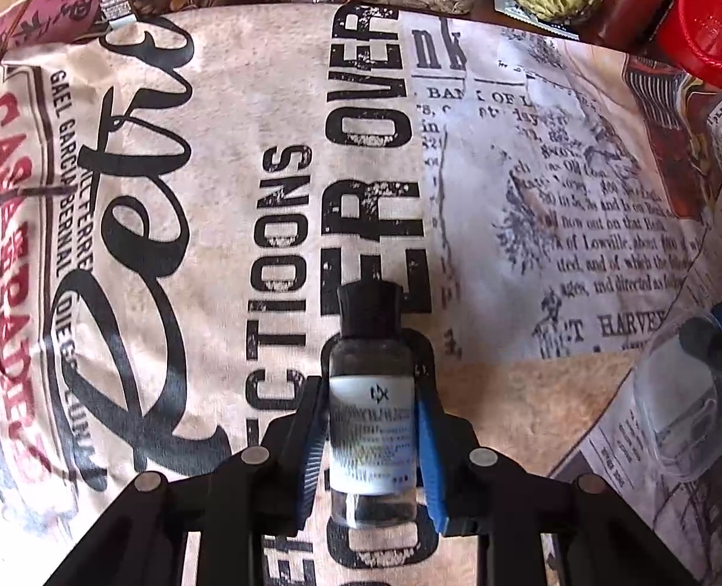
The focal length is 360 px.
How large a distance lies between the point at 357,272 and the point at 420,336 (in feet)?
0.11

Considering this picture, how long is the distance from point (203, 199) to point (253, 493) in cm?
12.5

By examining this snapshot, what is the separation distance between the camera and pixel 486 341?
128 millimetres

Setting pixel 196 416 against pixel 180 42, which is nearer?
pixel 196 416

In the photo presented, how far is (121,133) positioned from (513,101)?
0.22 meters

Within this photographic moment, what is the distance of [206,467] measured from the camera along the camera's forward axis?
0.12 meters

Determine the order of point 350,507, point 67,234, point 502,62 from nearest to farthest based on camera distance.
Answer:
1. point 350,507
2. point 67,234
3. point 502,62

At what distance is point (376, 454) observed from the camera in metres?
0.10

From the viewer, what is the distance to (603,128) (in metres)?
0.16

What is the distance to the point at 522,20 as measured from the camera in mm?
196

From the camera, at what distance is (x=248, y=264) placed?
0.14 m

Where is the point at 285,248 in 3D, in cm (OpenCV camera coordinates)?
(-3.0, -1.7, 13.9)

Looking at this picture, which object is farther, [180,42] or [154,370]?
[180,42]

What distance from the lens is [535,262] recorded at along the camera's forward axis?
0.14m

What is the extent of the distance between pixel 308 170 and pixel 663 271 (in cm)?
18.0

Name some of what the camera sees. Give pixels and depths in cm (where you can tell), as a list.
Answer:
- small dark bottle [371, 424]: 10.2 cm
- tub [685, 413]
- newspaper-print tablecloth [195, 212]: 14.5 cm

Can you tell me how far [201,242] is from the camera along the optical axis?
0.14 m

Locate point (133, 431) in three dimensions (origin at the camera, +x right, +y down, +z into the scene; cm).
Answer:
(-9.3, 5.6, 11.9)
